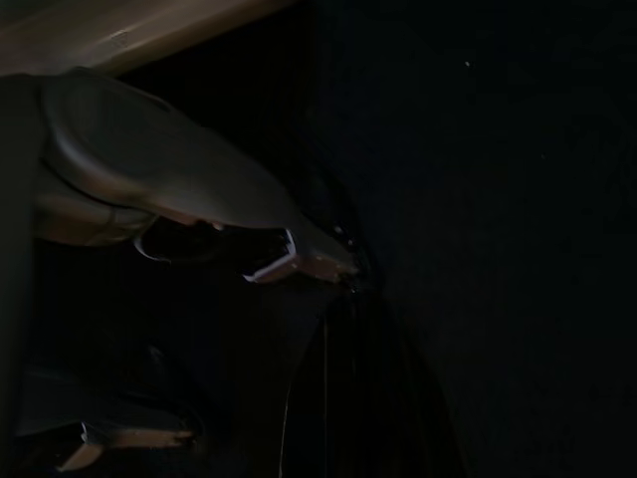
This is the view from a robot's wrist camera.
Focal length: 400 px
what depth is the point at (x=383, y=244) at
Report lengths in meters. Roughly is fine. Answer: 0.50
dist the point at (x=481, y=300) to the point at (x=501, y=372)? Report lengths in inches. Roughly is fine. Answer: 4
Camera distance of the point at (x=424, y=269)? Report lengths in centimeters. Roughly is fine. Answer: 49
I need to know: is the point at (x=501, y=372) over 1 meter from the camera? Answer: no
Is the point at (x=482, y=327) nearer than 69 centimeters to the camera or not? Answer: yes
